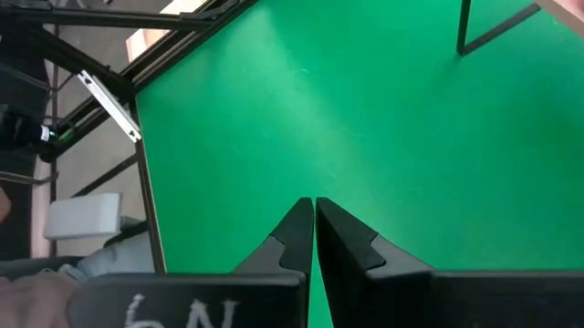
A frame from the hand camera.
Subtracting the depth of point (509, 201) from that of point (349, 169) gives 83 mm.
The image puts point (220, 18) at a depth of 560 mm.
The distance separating point (208, 205) and point (531, 162) is roughly 409 mm.
The camera depth at point (531, 162) is 296 mm.
From the lens, point (99, 225) is about 598 mm away.
The image puts point (208, 205) at a depth of 457 mm.
